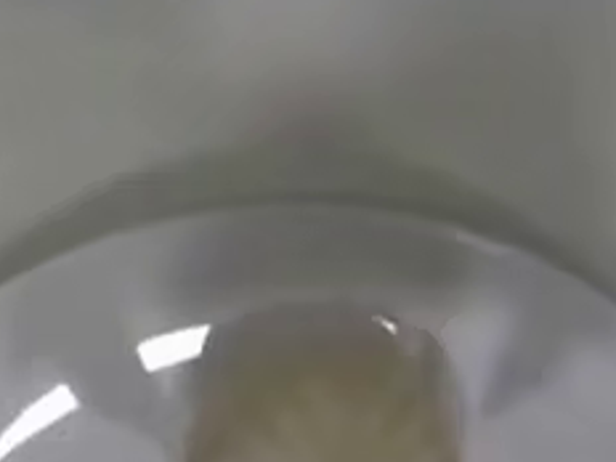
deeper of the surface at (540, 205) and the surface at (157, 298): The surface at (540, 205)
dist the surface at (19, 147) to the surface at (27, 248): 0.030 m
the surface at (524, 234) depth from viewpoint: 0.269 m
